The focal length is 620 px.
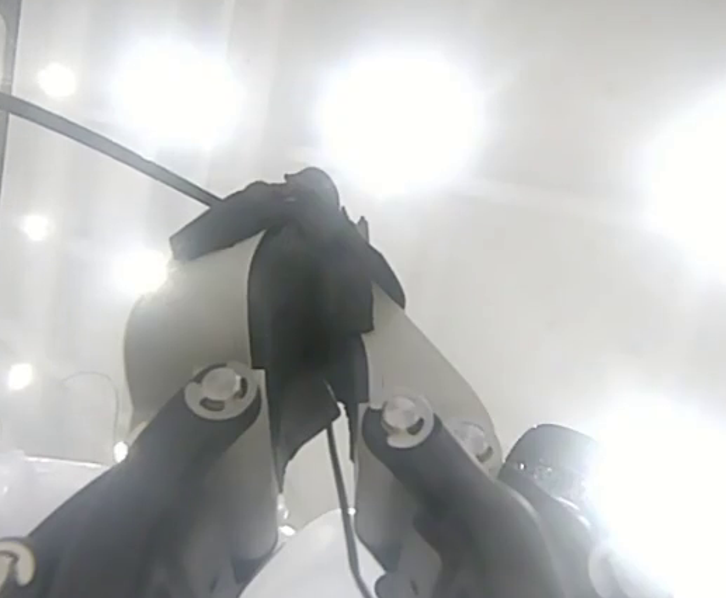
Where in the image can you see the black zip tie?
(91, 141)

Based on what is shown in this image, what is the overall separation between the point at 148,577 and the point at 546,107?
17.421 ft

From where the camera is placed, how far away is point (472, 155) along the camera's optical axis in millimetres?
5231

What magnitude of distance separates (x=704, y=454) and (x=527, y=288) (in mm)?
1853

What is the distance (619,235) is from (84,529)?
5.36m

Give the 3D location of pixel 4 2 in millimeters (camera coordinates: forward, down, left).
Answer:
(6442, -3306, 3972)

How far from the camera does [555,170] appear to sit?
503.1cm

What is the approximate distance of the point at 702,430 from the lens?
5.19 meters

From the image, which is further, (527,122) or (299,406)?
(527,122)

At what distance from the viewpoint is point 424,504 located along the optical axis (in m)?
0.09

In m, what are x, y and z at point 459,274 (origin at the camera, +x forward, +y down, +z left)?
(5.491, -0.250, -0.817)

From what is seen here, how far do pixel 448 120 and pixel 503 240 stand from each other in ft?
3.67

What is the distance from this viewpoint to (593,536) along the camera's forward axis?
0.274ft

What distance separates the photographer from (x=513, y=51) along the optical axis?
493.5 centimetres

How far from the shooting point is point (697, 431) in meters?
5.20

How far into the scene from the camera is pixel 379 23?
5275 mm

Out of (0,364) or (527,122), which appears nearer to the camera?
(527,122)
